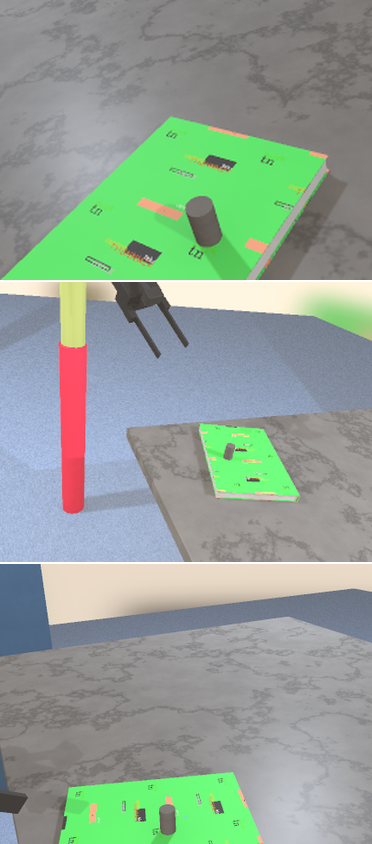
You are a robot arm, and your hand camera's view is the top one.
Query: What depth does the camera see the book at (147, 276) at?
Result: 33.3 cm
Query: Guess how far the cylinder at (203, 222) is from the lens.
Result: 32.3 cm
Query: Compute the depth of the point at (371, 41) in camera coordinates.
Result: 52.6 cm
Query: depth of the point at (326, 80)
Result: 48.9 cm
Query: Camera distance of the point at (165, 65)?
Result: 59.5 cm
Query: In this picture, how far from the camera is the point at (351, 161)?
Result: 39.1 cm
